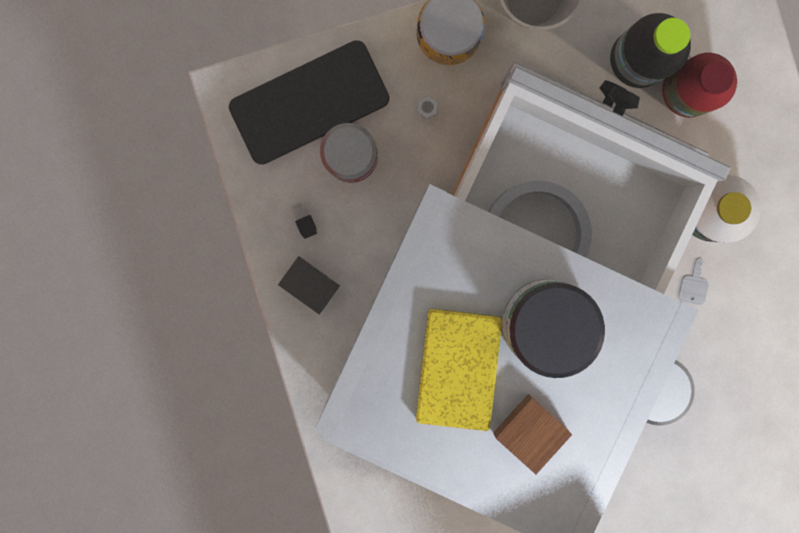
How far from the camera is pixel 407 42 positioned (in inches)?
74.41

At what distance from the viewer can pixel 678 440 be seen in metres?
1.899

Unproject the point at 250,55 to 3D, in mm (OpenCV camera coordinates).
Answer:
(-149, -212, 1890)

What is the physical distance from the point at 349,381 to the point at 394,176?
38.3cm

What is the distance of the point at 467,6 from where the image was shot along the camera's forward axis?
179.4 centimetres

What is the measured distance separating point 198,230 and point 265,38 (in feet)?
0.977

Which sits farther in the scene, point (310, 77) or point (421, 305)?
point (310, 77)

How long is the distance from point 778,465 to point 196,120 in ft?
3.848

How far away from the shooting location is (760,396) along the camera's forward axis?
74.71 inches

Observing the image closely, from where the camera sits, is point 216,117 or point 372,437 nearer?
point 372,437

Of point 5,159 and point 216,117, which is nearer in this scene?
point 216,117

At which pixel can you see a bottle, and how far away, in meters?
(729, 211), 1.752 meters

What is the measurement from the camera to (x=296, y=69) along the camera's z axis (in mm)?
1883

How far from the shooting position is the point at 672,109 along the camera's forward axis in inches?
74.07

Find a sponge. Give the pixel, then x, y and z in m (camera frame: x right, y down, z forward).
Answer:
(459, 370), at (0.048, 0.084, 1.531)

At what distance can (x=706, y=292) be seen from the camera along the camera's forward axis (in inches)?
74.51

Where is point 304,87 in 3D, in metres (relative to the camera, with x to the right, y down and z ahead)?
(-0.095, -0.179, 1.883)

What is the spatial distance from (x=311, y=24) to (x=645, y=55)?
110.3 cm

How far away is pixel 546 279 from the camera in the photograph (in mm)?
1544
